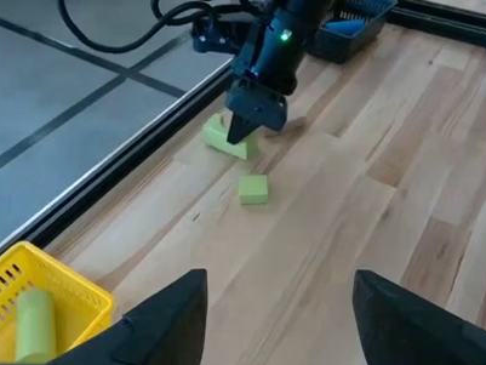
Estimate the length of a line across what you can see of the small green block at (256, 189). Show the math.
Actual size ≈ 3.3 cm
Edges: (238, 189), (268, 189)
Apparent size = 268 - 238 = 30 px
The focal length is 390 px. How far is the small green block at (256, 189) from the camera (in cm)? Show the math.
Depth = focal length * actual size / apparent size = 390 * 3.3 / 30 = 42.9 cm
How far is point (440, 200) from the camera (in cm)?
43.6
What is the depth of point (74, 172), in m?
1.753
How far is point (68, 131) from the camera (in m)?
1.932
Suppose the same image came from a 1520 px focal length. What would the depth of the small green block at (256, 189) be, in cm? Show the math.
Depth = focal length * actual size / apparent size = 1520 * 3.3 / 30 = 167.2 cm
